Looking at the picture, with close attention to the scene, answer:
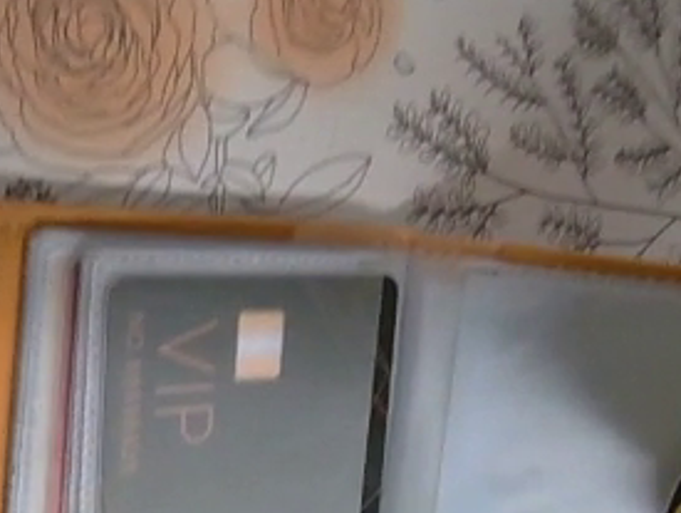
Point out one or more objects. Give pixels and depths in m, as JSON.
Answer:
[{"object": "grey card marked VIP", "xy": [246, 437], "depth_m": 0.156}]

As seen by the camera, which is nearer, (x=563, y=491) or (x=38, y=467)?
(x=38, y=467)

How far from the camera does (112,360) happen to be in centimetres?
14.1

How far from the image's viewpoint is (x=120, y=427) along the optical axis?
143 millimetres

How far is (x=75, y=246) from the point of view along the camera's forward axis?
139 mm

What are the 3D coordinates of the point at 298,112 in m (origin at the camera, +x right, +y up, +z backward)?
(-0.008, 0.025, -0.168)

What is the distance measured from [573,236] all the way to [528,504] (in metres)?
0.058

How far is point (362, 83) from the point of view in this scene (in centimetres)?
17.6

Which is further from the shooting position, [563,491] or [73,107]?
[563,491]

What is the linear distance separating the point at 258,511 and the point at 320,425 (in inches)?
0.71

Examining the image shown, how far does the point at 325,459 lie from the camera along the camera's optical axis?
165 mm

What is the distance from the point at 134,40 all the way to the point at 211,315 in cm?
4.4

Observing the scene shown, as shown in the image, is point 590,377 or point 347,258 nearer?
point 347,258

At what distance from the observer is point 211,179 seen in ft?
0.525

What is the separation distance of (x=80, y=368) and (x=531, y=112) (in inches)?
4.22

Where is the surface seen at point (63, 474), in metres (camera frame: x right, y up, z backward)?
(-0.042, -0.033, -0.139)

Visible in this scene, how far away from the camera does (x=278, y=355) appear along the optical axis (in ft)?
0.516

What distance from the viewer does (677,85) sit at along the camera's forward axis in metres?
0.225
